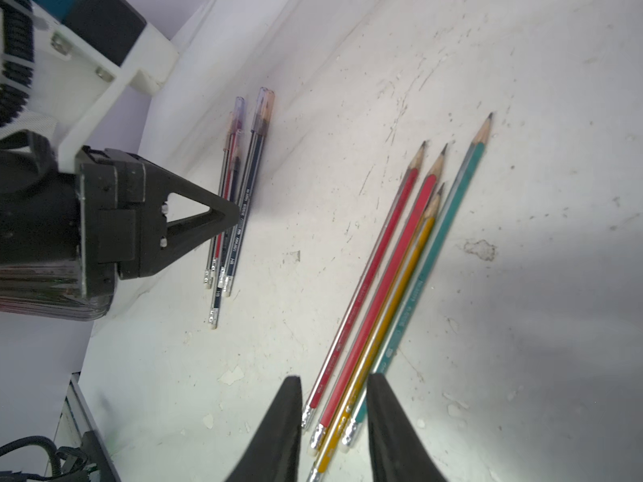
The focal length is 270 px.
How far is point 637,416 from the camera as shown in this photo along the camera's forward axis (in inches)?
3.56

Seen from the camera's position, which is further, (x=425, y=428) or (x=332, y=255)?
(x=332, y=255)

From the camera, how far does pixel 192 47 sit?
504mm

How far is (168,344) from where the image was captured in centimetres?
32.8

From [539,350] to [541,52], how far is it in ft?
0.437

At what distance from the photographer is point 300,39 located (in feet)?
0.892

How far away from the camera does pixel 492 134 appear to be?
0.137 metres

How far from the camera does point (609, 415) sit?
0.095 metres

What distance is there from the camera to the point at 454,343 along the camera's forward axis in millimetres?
132

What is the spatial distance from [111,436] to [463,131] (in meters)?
0.534

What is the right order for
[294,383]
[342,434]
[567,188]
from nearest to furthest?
[294,383] < [567,188] < [342,434]

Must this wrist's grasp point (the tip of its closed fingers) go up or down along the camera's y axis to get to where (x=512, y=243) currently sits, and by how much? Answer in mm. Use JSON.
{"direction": "up", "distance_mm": 48}

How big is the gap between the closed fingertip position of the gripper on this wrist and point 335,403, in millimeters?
81

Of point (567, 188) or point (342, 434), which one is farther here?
point (342, 434)

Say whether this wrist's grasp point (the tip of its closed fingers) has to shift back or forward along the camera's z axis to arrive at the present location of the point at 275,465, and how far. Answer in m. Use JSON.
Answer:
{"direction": "back", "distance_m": 0.035}

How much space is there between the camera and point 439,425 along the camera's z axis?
0.129 meters

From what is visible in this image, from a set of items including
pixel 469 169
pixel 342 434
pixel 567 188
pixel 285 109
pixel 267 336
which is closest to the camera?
pixel 567 188

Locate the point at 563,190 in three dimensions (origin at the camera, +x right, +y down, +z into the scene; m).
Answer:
(0.106, -0.021, 0.114)

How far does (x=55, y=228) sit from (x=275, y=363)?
0.507ft

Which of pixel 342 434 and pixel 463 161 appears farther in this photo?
pixel 342 434

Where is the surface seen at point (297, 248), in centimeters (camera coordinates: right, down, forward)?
(-1.9, 0.5, 21.6)

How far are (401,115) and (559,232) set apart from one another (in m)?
0.109

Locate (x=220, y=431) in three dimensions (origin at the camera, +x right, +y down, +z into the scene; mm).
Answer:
(-85, 149, 235)

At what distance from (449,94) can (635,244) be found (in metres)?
0.110

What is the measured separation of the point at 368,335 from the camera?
160mm

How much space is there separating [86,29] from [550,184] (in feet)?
0.796

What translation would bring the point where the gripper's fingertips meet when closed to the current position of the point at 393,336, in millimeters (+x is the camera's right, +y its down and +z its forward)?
(37, 1, 55)
